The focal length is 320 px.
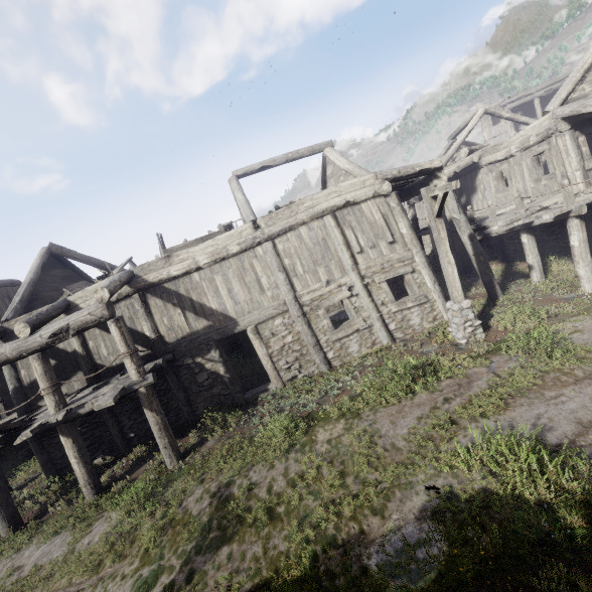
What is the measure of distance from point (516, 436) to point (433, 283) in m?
6.82

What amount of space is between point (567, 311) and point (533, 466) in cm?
715

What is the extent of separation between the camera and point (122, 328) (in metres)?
8.75

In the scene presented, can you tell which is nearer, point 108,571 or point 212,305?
point 108,571

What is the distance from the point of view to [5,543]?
8.11 metres

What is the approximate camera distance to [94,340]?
10.7 meters

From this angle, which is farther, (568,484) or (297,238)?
(297,238)

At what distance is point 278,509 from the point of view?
6.03m

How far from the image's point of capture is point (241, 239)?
11.2 meters

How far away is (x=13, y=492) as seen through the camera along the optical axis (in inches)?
446

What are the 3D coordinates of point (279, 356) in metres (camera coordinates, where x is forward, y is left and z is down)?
(11.37, 0.60, 2.16)

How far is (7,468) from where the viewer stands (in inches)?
555

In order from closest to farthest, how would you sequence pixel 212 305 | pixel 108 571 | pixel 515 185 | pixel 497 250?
pixel 108 571 < pixel 212 305 < pixel 515 185 < pixel 497 250

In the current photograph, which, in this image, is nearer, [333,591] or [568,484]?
[333,591]

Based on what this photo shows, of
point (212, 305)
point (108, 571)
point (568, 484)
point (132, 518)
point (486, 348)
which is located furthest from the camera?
point (212, 305)

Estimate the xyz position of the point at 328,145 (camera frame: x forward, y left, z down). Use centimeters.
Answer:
(1554, -155, -720)

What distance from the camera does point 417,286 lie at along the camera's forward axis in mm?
11800

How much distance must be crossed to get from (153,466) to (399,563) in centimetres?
762

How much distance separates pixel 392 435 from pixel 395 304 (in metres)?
5.68

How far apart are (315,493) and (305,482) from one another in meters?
0.41

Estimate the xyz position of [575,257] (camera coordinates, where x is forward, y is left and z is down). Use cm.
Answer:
(1028, -878, -121)

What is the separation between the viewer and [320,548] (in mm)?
4974

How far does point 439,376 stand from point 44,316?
11.1 m
